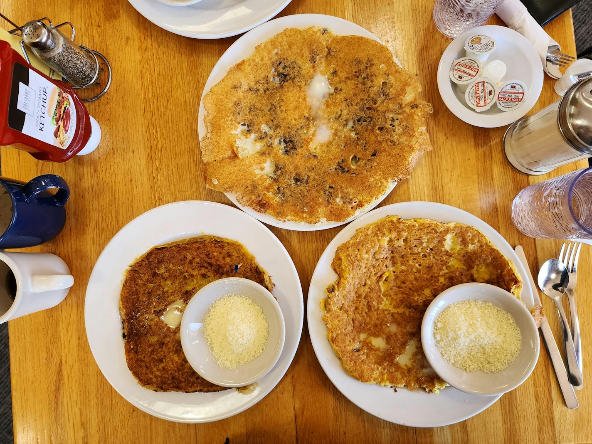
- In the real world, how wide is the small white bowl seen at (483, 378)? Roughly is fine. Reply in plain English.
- 14 centimetres
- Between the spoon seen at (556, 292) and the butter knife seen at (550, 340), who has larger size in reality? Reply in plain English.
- The butter knife, by longest dimension.
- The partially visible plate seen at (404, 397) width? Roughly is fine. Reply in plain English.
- roughly 28 centimetres
